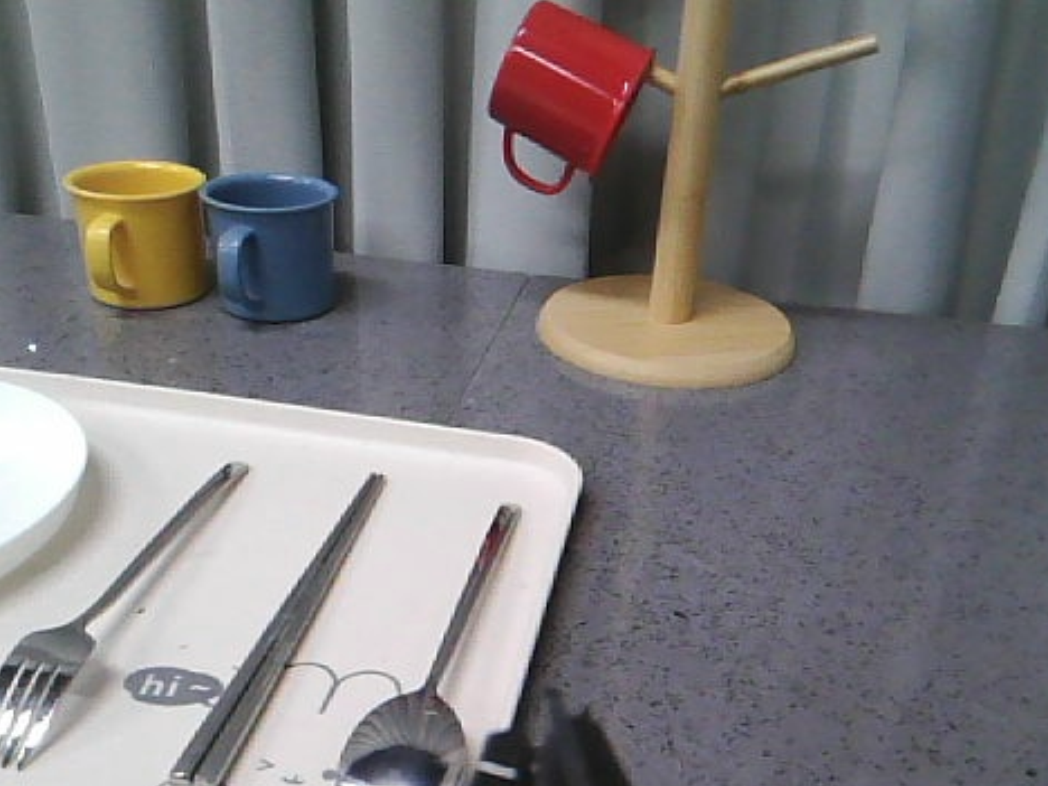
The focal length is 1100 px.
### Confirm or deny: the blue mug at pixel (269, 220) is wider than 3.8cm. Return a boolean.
True

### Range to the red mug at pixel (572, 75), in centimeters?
I'd say 56.9cm.

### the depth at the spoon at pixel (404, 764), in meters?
0.327m.

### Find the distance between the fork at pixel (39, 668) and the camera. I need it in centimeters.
Its depth is about 34.3cm.

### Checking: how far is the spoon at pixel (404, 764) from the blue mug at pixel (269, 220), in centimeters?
Somewhere around 37.3cm.

